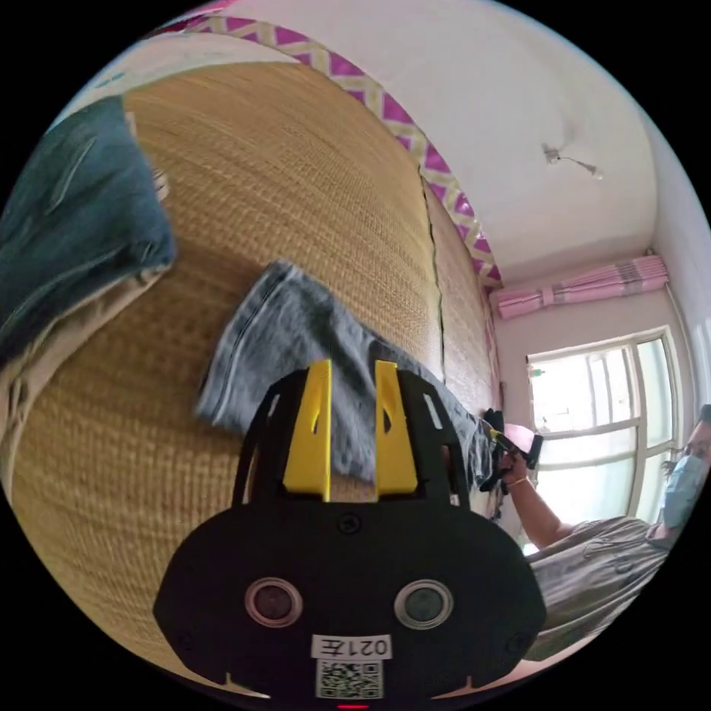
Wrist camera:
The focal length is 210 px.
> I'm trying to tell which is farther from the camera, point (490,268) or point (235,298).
point (490,268)
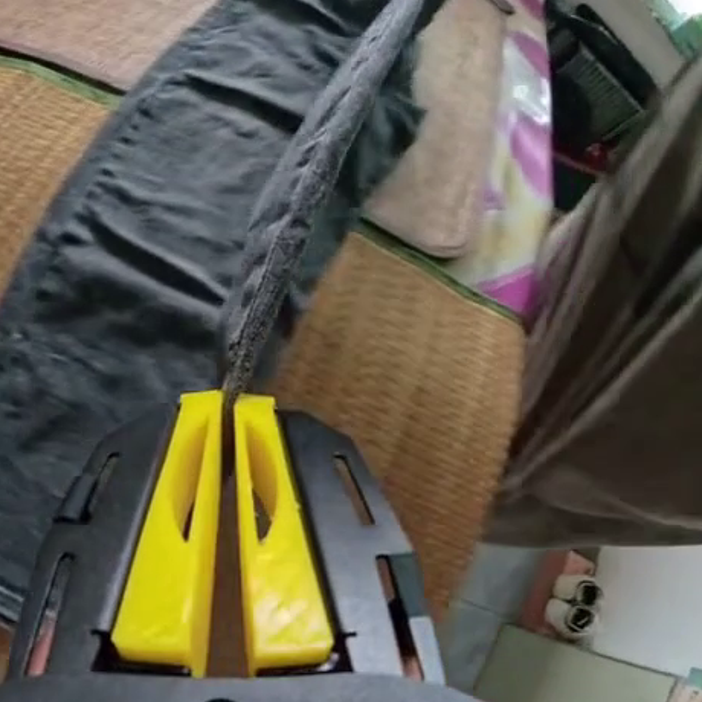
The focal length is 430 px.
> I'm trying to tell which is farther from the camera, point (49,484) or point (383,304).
point (383,304)
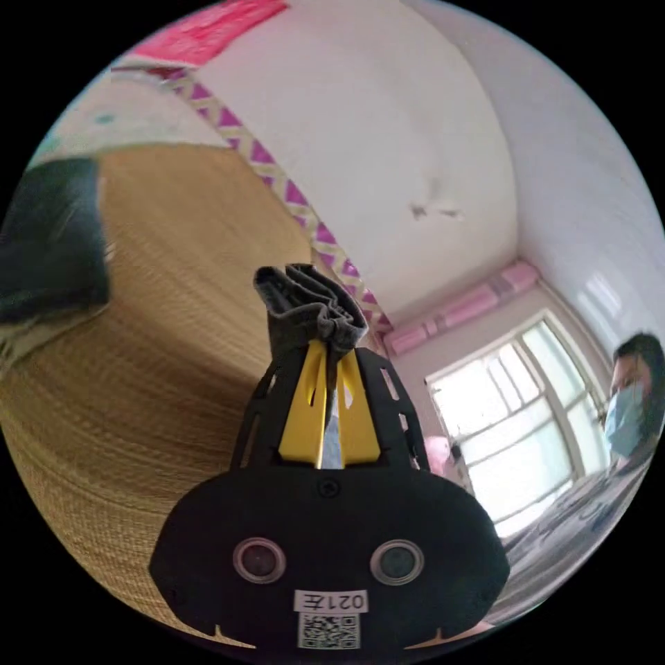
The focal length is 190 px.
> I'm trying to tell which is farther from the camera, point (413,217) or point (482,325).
point (482,325)
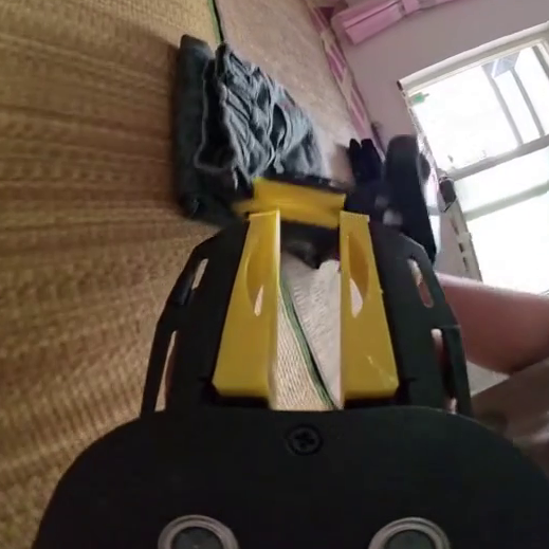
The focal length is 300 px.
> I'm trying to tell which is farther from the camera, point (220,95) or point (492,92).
point (492,92)
